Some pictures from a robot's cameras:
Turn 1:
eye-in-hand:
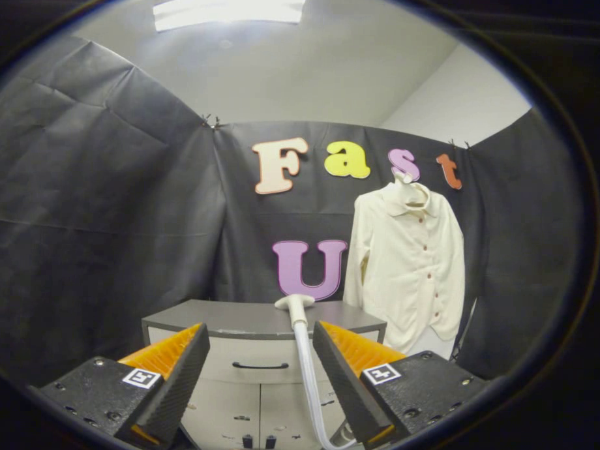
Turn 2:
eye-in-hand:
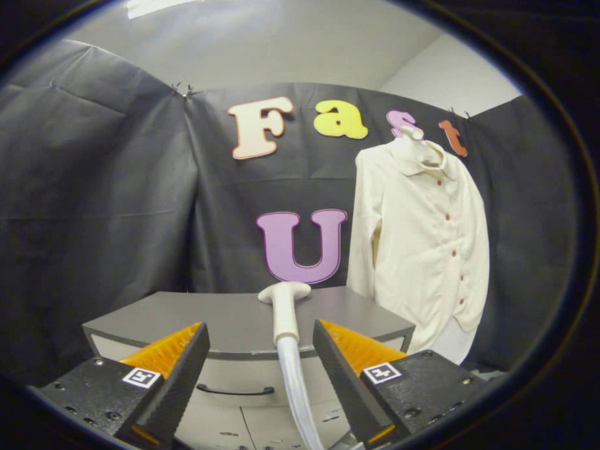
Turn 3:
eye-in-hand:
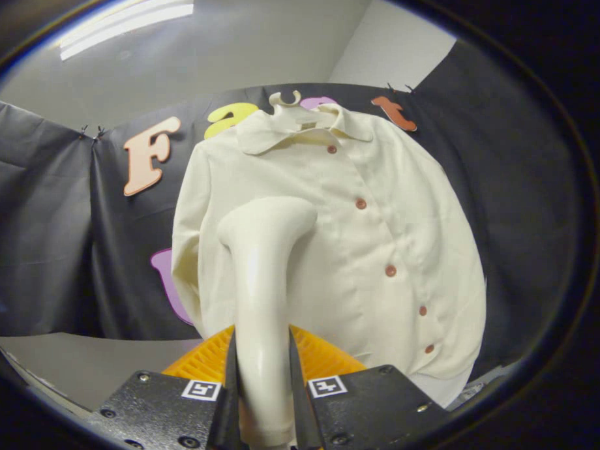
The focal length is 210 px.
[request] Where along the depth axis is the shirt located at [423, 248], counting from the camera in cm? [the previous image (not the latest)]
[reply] 41.1 cm
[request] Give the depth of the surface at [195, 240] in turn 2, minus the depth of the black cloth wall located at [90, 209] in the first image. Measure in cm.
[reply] 29.6 cm
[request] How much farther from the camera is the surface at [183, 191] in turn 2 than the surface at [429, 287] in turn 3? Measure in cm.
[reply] 36.1 cm
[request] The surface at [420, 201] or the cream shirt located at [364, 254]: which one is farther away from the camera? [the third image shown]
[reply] the surface at [420, 201]
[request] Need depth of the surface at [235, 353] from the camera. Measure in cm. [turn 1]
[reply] 32.2 cm
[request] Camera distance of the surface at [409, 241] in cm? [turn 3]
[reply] 25.8 cm
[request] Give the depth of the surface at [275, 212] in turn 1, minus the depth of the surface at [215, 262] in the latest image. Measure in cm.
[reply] 69.6 cm
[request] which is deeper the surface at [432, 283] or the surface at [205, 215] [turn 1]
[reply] the surface at [205, 215]
